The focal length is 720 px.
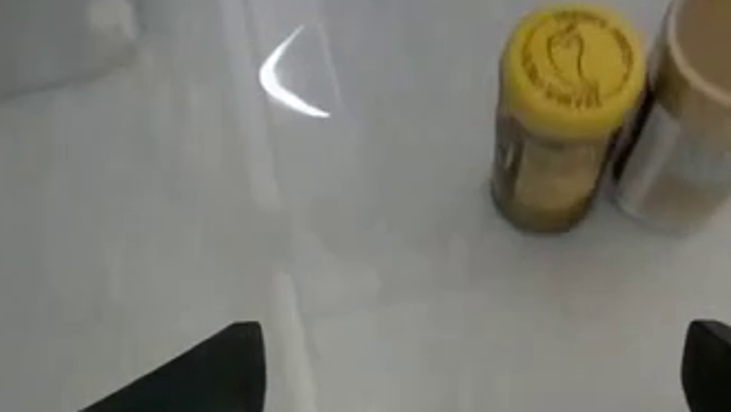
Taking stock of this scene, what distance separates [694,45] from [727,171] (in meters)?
0.056

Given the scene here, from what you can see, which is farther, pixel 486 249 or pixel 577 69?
pixel 486 249

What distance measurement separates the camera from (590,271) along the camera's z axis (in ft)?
1.055

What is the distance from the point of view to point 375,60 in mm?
381

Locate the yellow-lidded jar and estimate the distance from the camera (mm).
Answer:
[568, 114], 235 mm

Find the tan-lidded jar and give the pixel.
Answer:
(727, 94)

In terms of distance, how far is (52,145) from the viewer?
382mm

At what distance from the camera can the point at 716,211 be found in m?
0.303

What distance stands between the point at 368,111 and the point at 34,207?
0.563 ft

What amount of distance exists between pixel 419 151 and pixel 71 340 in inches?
7.25

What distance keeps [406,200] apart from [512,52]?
0.118 metres

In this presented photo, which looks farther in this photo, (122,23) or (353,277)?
(122,23)

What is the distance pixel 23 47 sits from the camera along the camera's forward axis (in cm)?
36.4

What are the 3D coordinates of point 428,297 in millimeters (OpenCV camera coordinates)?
(29, 42, 326)

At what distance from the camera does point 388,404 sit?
30.9cm

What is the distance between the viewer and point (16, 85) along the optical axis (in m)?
0.393

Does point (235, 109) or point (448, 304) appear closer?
point (448, 304)

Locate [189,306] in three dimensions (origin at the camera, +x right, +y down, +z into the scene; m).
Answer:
(-0.080, 0.047, 0.338)

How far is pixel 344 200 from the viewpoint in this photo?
35.1cm
